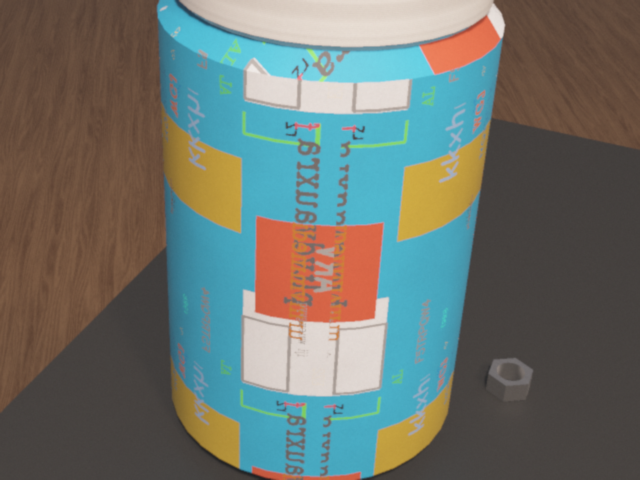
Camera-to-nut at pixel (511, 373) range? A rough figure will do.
Around 14in
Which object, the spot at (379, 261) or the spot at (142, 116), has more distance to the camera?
The spot at (142, 116)
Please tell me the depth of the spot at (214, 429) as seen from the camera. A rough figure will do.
Around 12in
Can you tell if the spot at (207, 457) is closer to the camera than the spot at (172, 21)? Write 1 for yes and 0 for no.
0
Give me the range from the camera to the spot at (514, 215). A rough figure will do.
Around 17in
